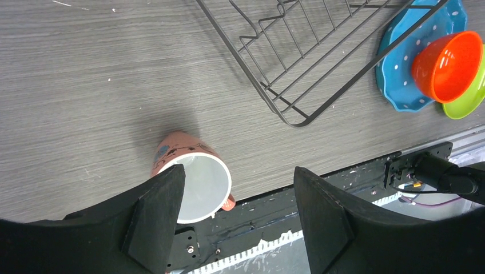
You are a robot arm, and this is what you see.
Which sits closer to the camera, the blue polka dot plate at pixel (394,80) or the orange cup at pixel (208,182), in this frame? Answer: the orange cup
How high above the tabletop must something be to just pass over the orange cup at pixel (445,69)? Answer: 6.9 cm
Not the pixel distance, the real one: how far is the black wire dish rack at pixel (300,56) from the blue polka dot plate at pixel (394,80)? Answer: 19.9 cm
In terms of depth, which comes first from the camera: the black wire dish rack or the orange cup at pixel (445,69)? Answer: the black wire dish rack
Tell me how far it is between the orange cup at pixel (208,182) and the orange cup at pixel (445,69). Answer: 44.8 cm
